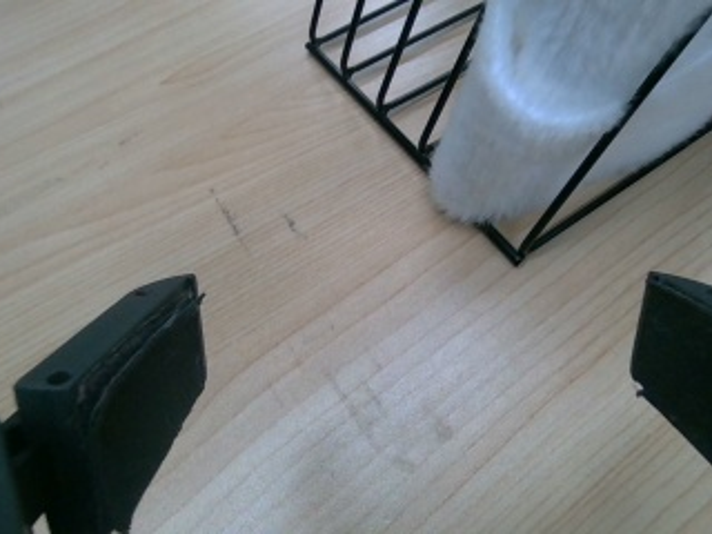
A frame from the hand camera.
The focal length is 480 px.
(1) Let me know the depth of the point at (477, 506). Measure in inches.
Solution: About 5.8 inches.
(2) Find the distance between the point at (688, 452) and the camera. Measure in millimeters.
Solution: About 149 millimeters.
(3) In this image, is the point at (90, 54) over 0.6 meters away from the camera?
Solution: Nope.
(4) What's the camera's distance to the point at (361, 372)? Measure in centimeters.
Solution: About 17.1 centimeters.
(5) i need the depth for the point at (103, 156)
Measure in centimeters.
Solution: About 23.1 centimeters.
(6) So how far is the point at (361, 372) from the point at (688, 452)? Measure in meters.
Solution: About 0.107 meters.
